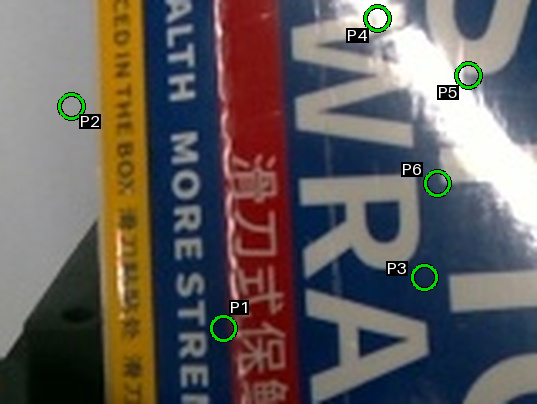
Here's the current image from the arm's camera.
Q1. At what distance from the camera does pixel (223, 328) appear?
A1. 6.8 centimeters

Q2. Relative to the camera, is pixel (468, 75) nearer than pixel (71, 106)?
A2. yes

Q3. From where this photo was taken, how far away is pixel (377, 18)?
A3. 6.9 centimeters

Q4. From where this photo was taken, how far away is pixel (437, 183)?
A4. 6.7 centimeters

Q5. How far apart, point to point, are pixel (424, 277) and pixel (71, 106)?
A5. 7.7 centimeters

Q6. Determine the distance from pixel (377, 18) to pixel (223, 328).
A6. 3.2 centimeters

